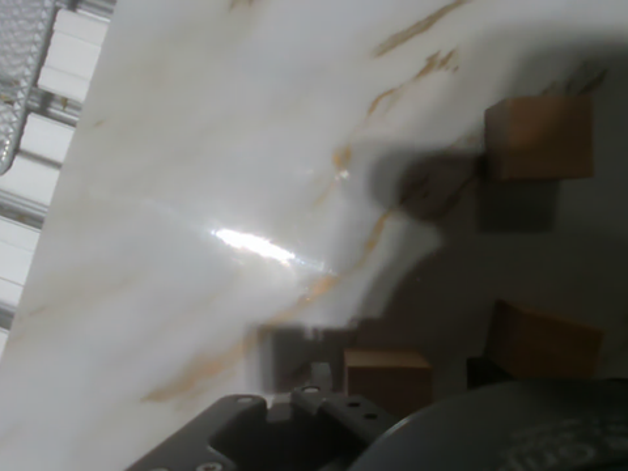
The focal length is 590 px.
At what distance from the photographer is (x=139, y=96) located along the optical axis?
244 mm

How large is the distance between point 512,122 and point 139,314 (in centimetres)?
16.5

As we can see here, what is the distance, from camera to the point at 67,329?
24.6 cm

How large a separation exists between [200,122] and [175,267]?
0.201 ft

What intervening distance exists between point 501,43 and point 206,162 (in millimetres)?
129

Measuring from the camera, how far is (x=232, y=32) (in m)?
0.243

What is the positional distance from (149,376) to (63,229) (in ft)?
0.234

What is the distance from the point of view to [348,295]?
0.246 metres

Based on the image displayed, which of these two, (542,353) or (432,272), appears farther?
(432,272)

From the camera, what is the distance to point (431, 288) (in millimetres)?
246

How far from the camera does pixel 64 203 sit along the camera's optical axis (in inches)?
9.64

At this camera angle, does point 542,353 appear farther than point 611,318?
No

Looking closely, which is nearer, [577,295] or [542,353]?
[542,353]

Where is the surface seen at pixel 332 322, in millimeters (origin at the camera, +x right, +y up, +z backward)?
(8, -36, -246)

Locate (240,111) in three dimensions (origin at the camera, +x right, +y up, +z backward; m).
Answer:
(-0.031, 0.051, -0.243)

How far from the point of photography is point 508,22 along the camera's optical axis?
0.794ft

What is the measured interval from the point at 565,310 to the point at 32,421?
8.95 inches

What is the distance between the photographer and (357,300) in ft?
0.806

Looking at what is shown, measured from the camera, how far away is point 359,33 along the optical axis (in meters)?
0.242

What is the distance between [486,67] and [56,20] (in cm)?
17.7

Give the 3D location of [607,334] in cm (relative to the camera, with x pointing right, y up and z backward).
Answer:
(12.0, -4.0, -24.6)
